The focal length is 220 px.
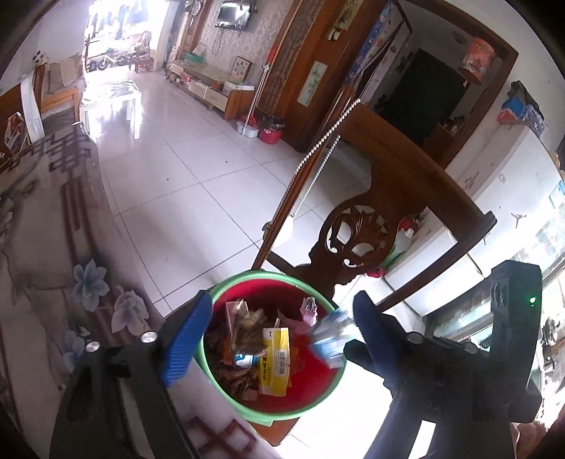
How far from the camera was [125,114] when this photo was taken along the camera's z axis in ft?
5.33

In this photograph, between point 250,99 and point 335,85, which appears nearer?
point 335,85

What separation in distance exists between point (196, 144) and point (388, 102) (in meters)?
2.90

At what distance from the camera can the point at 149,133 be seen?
5.055ft

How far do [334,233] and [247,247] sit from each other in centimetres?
78.7

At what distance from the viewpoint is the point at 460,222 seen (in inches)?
12.74

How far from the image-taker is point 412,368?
62 mm

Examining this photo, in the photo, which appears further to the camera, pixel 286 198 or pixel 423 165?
pixel 286 198

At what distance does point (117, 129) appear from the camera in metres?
1.44

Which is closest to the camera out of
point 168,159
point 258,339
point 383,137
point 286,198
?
point 258,339

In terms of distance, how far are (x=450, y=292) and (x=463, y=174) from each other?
0.85m

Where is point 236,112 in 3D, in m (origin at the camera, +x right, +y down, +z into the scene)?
(-0.511, -1.387, 2.086)

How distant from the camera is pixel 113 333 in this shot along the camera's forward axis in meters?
0.16

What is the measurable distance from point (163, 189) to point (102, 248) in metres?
1.21

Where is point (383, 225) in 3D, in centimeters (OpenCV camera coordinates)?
(21.6, -2.7, 42.9)

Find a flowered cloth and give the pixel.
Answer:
(42, 282)

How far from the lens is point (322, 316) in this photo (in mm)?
370

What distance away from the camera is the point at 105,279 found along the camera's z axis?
7.28 inches

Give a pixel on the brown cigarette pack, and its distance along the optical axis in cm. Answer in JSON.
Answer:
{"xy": [247, 330], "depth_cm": 31.6}

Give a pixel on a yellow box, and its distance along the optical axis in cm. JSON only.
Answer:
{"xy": [275, 357], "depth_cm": 30.9}
